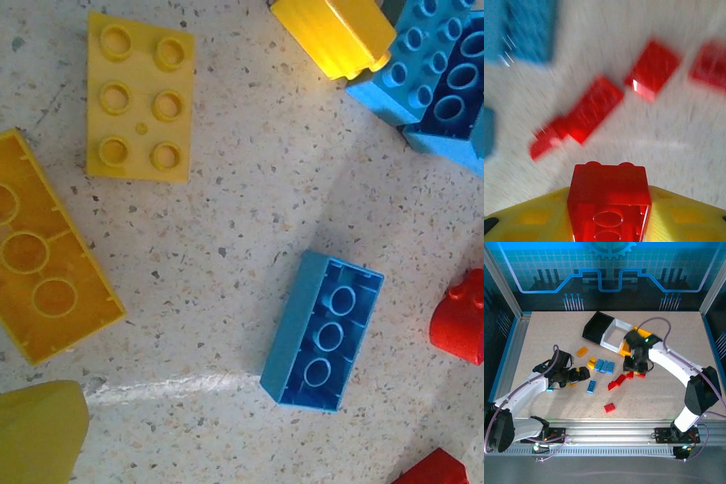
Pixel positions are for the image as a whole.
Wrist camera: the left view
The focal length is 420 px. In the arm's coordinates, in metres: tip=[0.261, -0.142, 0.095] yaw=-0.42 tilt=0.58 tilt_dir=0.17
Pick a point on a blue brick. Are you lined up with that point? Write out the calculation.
Blue brick: at (321, 329)
Where the gripper would land: (190, 308)
Error right in the picture ~ 0.048 m
Error up in the picture ~ -0.009 m
Picture right, in the arm's axes = (cos(yaw), sin(yaw)) = (cos(-0.42), sin(-0.42)) = (0.913, -0.408)
Picture up, in the arm's axes = (-sin(yaw), cos(yaw)) = (0.408, 0.913)
Move = error right * picture right + error up * picture up = 0.048 * (0.913, -0.408) + (-0.009) * (0.408, 0.913) = (0.040, -0.028) m
Goal = tip + move = (0.261, -0.142) + (0.040, -0.028) = (0.301, -0.170) m
Distance to move = sqrt(0.040**2 + (-0.028)**2) = 0.049 m
Lined up (within 0.02 m)? 0.049 >= 0.02, so no
